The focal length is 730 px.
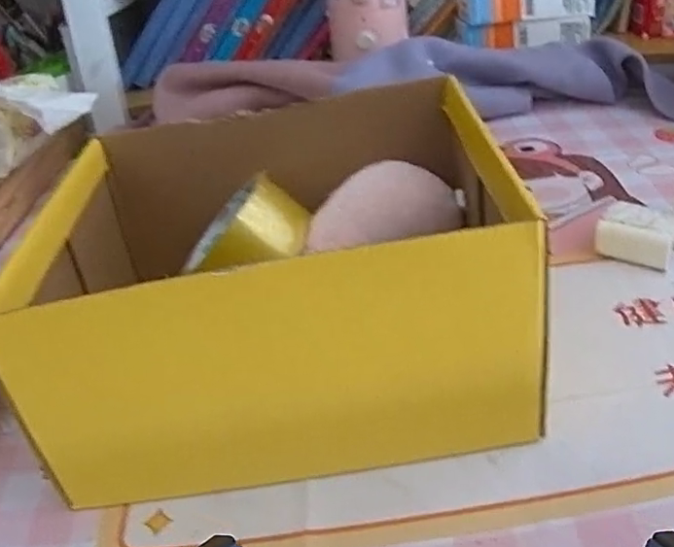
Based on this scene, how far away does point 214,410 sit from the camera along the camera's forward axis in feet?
1.005

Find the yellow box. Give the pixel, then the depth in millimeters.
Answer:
(289,368), 296 millimeters

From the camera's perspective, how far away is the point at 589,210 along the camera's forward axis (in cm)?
51.8

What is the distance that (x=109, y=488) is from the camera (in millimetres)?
329

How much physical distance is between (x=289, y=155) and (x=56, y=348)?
22.9 cm

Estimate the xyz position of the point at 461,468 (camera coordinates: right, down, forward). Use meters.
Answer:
(0.057, 0.090, 0.322)

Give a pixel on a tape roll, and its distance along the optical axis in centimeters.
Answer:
(249, 228), 40.4 centimeters

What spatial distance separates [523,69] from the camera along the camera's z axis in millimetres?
698

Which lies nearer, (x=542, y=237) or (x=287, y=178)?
(x=542, y=237)

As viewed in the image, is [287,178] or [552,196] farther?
[552,196]

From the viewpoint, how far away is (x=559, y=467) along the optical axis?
0.313 m

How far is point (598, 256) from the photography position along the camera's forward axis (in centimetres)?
46.3

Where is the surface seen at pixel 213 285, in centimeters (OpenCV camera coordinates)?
(-4.7, 0.4, 27.3)

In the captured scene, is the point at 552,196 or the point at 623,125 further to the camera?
the point at 623,125

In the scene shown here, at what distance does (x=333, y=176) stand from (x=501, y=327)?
0.216 metres

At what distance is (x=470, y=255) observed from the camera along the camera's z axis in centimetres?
27.3

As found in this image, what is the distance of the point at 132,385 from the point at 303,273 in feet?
0.298

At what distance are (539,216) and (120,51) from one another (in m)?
0.689

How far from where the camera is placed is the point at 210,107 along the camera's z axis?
2.287 ft
